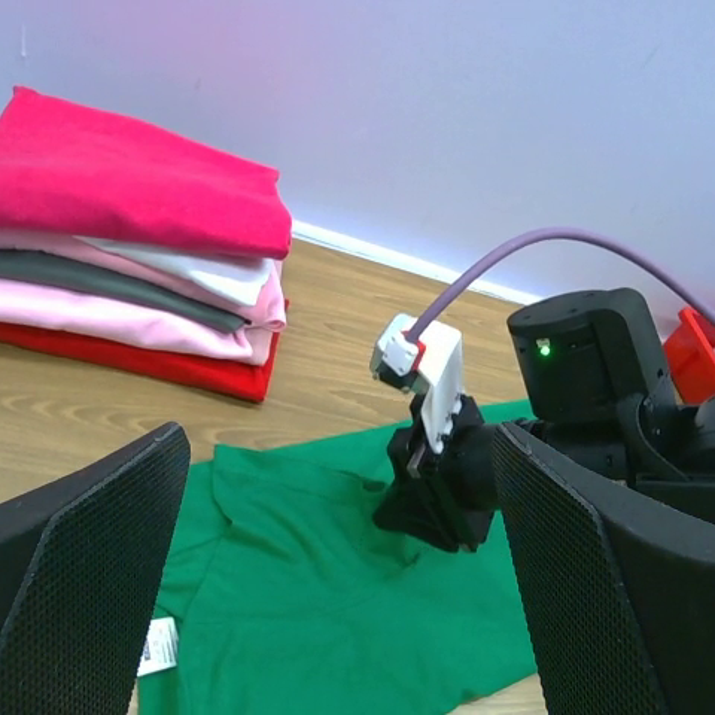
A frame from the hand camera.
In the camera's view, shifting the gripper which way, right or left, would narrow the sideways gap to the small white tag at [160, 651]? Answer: left
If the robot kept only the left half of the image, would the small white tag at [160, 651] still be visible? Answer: yes
